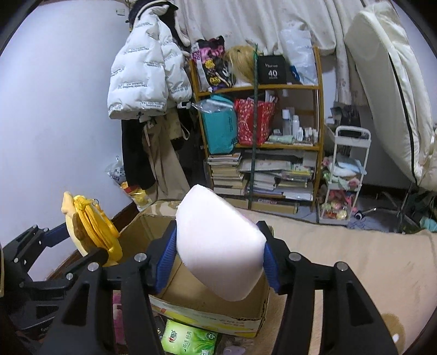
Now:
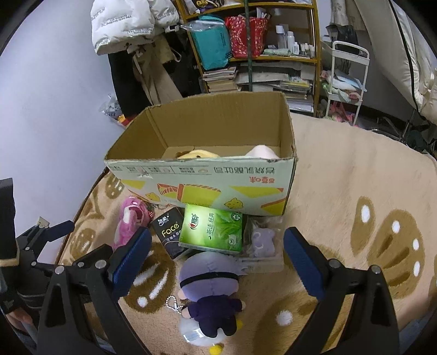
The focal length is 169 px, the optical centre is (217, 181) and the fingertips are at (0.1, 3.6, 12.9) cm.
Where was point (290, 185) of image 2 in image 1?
[260, 327]
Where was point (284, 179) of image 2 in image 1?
[253, 326]
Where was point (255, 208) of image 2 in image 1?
[229, 332]
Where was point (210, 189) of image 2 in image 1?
[190, 318]
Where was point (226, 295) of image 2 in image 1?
out of view
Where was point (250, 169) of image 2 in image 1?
[222, 320]
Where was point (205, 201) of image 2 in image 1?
[185, 320]
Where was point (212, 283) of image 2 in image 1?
out of view
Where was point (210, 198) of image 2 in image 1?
[189, 321]
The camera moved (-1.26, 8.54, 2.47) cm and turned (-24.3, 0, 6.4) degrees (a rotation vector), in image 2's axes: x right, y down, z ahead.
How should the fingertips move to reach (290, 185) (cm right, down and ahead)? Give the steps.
Same point in image 1: (260, 327)
Lens distortion: too large to triangulate
Depth ~ 15.9 cm
Right of the camera ~ 7.4 cm
Down from the camera ~ 0.4 cm
Offset = (right, down, depth) - fingertips = (7.4, 0.4, 15.9) - (0.1, 3.6, 12.9) = (7.3, -3.2, 3.0) cm
Would the fingertips close on that exact spot? no
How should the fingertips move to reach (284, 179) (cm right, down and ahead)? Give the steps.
Same point in image 1: (253, 326)
Lens distortion: too large to triangulate
Depth ~ 15.1 cm
Right of the camera ~ 6.3 cm
Down from the camera ~ -0.2 cm
Offset = (right, down, depth) - fingertips = (6.3, -0.2, 15.1) - (0.1, 3.6, 12.9) = (6.2, -3.8, 2.2) cm
Would the fingertips close on that exact spot? no
